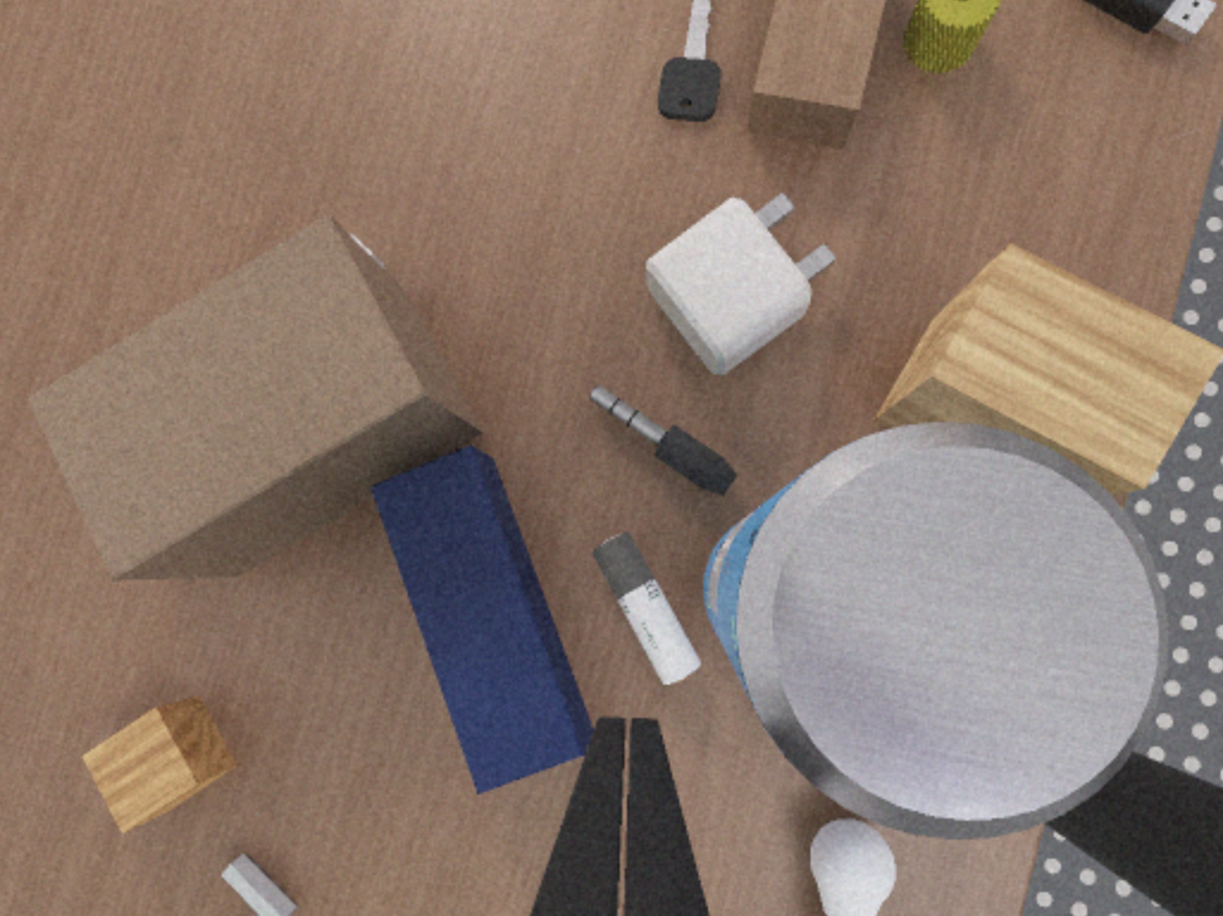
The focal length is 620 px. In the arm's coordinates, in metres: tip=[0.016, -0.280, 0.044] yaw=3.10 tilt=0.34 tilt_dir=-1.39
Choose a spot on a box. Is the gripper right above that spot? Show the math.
Box: at (253, 411)
Where the gripper would land: (644, 681)
Offset right in the picture ≈ -0.110 m
Offset up in the picture ≈ 0.078 m
Picture right, in the arm's axes = (cos(yaw), sin(yaw)) = (cos(3.10), sin(3.10)) = (-0.999, 0.042)
Picture up, in the arm's axes = (-sin(yaw), cos(yaw)) = (-0.042, -0.999)
Move = offset right × picture right + offset up × picture up = -0.110 × (-0.999, 0.042) + 0.078 × (-0.042, -0.999) = (0.107, -0.083) m
Target = tip + move = (0.016, -0.280) + (0.107, -0.083) = (0.123, -0.363) m
Length of the move = √(0.107² + (-0.083)²) = 0.135 m
Lined up (within 0.02 m)? 0.135 ≥ 0.02, so no
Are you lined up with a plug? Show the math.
Plug: at (671, 444)
Where the gripper would land: (644, 681)
Offset right in the picture ≈ 0.007 m
Offset up in the picture ≈ 0.079 m
Picture right, in the arm's axes = (cos(yaw), sin(yaw)) = (cos(3.10), sin(3.10)) = (-0.999, 0.042)
Picture up, in the arm's axes = (-sin(yaw), cos(yaw)) = (-0.042, -0.999)
Move = offset right × picture right + offset up × picture up = 0.007 × (-0.999, 0.042) + 0.079 × (-0.042, -0.999) = (-0.010, -0.079) m
Target = tip + move = (0.016, -0.280) + (-0.010, -0.079) = (0.006, -0.359) m
Length of the move = √((-0.010)² + (-0.079)²) = 0.080 m
Lined up (within 0.02 m)? 0.080 ≥ 0.02, so no
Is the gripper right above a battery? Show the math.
Battery: at (647, 609)
Where the gripper would land: (644, 681)
Offset right in the picture ≈ 0.001 m
Offset up in the picture ≈ 0.026 m
Picture right, in the arm's axes = (cos(yaw), sin(yaw)) = (cos(3.10), sin(3.10)) = (-0.999, 0.042)
Picture up, in the arm's axes = (-sin(yaw), cos(yaw)) = (-0.042, -0.999)
Move = offset right × picture right + offset up × picture up = 0.001 × (-0.999, 0.042) + 0.026 × (-0.042, -0.999) = (-0.002, -0.026) m
Target = tip + move = (0.016, -0.280) + (-0.002, -0.026) = (0.014, -0.306) m
Length of the move = √((-0.002)² + (-0.026)²) = 0.026 m
Lined up (within 0.02 m)? 0.026 ≥ 0.02, so no
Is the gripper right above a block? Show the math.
Block: at (482, 619)
Where the gripper would land: (644, 681)
Offset right in the picture ≈ -0.049 m
Offset up in the picture ≈ 0.021 m
Picture right, in the arm's axes = (cos(yaw), sin(yaw)) = (cos(3.10), sin(3.10)) = (-0.999, 0.042)
Picture up, in the arm's axes = (-sin(yaw), cos(yaw)) = (-0.042, -0.999)
Move = offset right × picture right + offset up × picture up = -0.049 × (-0.999, 0.042) + 0.021 × (-0.042, -0.999) = (0.048, -0.023) m
Target = tip + move = (0.016, -0.280) + (0.048, -0.023) = (0.064, -0.303) m
Length of the move = √(0.048² + (-0.023)²) = 0.053 m
Lined up (within 0.02 m)? 0.053 ≥ 0.02, so no
